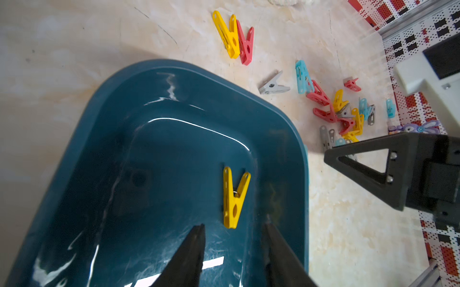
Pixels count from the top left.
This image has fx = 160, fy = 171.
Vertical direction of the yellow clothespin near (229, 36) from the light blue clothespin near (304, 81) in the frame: up
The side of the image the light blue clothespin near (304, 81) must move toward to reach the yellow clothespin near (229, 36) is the left.
